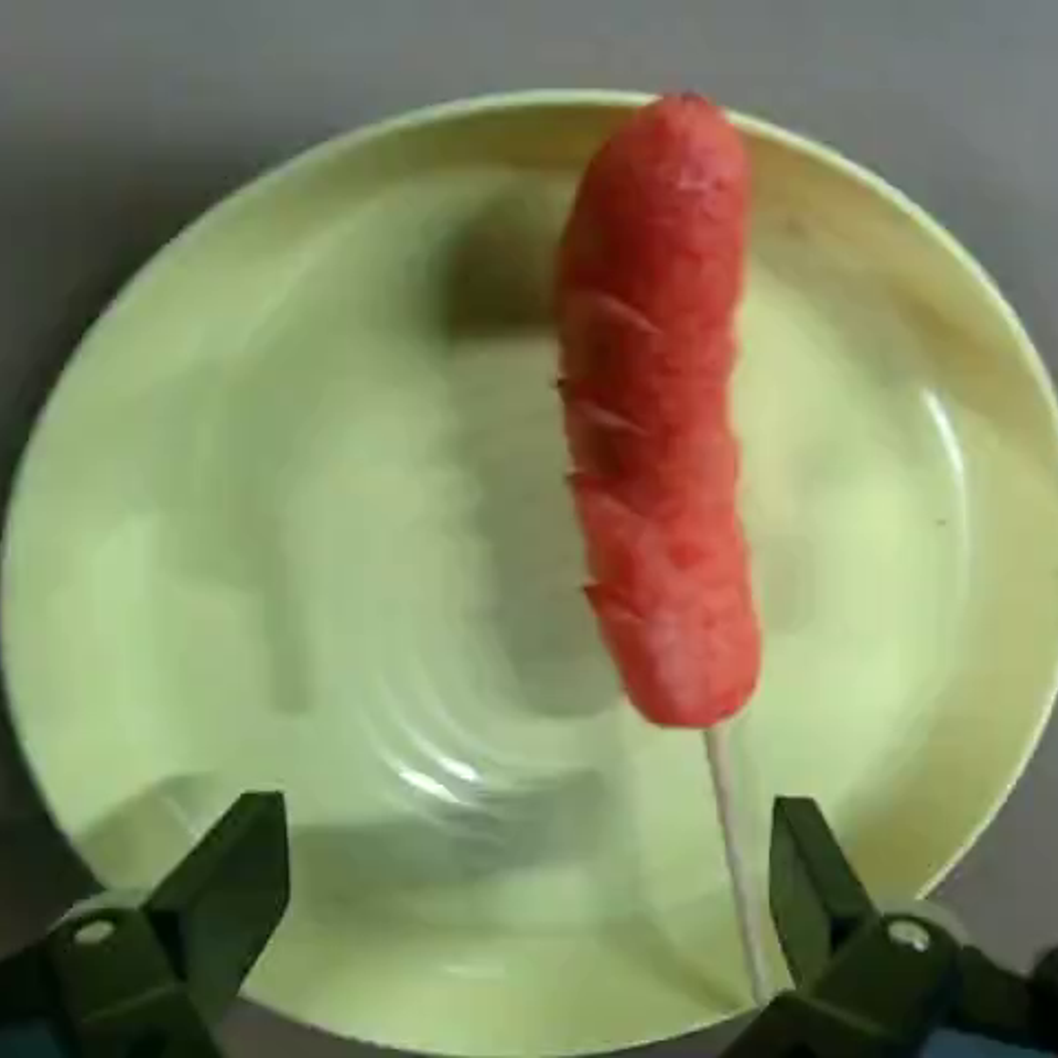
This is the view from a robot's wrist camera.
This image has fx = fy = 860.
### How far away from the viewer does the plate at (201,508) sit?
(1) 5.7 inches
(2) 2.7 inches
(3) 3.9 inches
(1) 5.7 inches

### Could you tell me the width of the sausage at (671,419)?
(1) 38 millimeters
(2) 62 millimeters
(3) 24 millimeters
(3) 24 millimeters

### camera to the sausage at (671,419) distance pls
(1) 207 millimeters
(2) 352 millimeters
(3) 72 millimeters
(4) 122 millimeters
(4) 122 millimeters

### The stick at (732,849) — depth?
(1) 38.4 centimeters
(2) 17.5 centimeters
(2) 17.5 centimeters

